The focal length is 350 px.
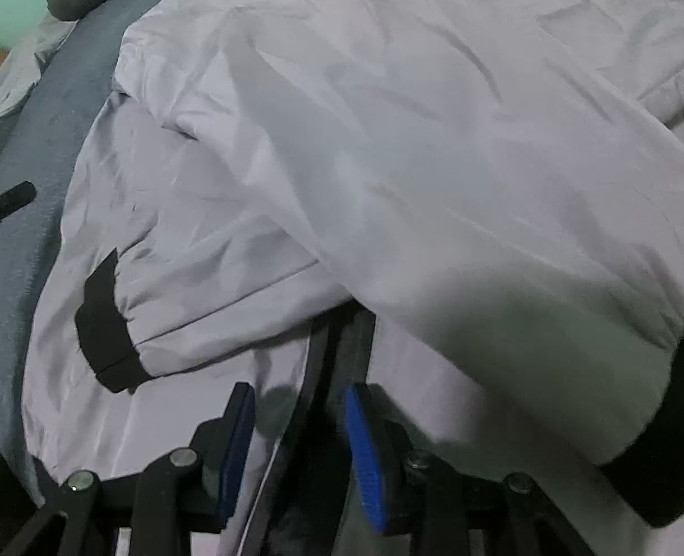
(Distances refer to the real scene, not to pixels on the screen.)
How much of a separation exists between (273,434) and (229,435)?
1.24 inches

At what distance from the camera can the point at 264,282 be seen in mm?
118

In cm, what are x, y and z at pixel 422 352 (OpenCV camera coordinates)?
(2.5, 2.3, 10.3)

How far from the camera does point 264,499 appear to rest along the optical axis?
0.339ft

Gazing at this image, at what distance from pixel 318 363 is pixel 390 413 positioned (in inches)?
1.19

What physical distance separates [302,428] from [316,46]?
167 millimetres

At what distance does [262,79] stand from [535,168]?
118 millimetres

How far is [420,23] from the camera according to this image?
0.121 m

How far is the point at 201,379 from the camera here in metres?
0.129

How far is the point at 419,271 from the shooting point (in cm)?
9.2

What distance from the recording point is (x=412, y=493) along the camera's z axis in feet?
0.224

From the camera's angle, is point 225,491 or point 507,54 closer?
point 225,491

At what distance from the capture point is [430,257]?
0.298ft

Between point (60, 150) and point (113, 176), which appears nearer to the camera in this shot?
point (113, 176)

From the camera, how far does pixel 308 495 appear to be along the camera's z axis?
0.103 metres

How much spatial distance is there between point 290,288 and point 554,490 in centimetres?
11.0

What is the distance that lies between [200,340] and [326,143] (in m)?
0.087

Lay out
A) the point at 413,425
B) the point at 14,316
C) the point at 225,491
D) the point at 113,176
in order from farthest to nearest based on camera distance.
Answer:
the point at 14,316 > the point at 113,176 > the point at 413,425 > the point at 225,491

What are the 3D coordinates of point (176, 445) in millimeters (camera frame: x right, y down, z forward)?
(-69, 71, 120)

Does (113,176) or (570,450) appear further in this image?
(113,176)

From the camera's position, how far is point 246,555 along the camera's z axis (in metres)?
0.096

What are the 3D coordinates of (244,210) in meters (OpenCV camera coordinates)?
(-0.041, -0.029, 0.139)

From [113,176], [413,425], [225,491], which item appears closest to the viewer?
[225,491]
